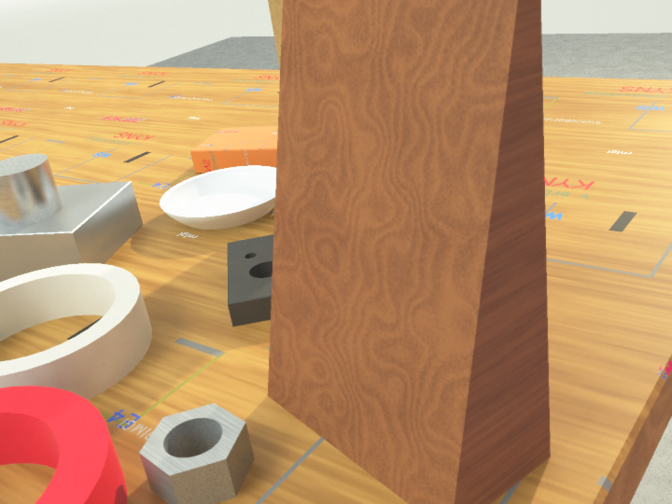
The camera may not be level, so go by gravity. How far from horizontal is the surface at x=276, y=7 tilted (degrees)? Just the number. 90
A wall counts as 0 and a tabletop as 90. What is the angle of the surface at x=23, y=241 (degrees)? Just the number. 0
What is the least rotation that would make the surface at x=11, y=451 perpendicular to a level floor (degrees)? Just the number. 0
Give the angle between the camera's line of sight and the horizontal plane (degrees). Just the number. 26
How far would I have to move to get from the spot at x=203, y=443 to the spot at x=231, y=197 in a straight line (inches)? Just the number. 9.8
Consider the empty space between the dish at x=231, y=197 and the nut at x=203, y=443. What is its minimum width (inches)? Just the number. 7.4
